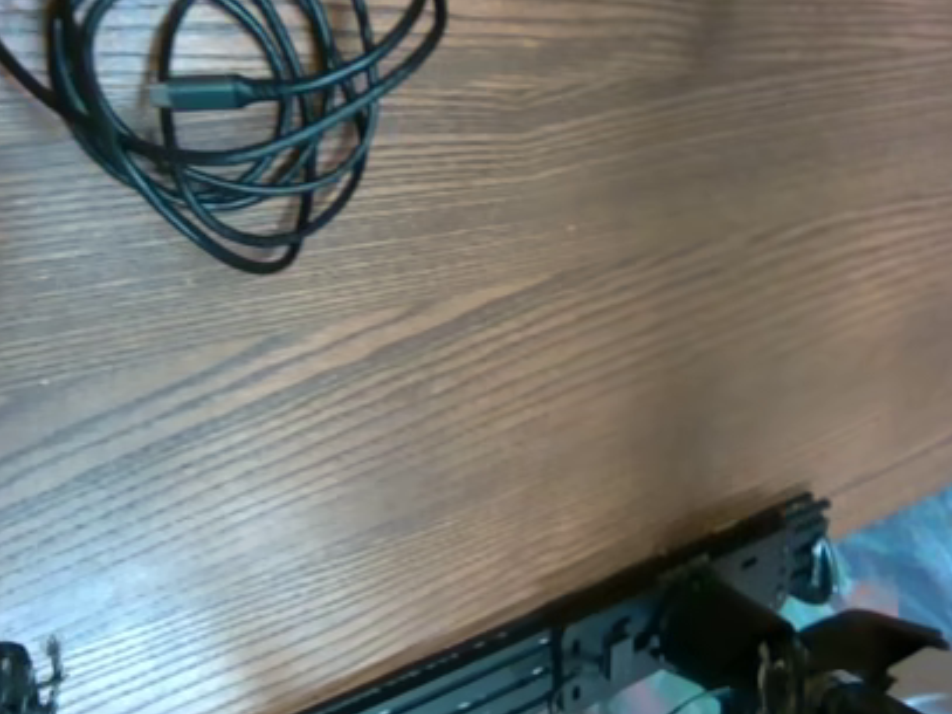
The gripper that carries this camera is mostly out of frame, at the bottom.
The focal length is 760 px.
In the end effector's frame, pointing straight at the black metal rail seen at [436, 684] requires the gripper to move down.
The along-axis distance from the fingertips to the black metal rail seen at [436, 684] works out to 24.5cm.
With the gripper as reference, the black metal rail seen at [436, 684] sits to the right.
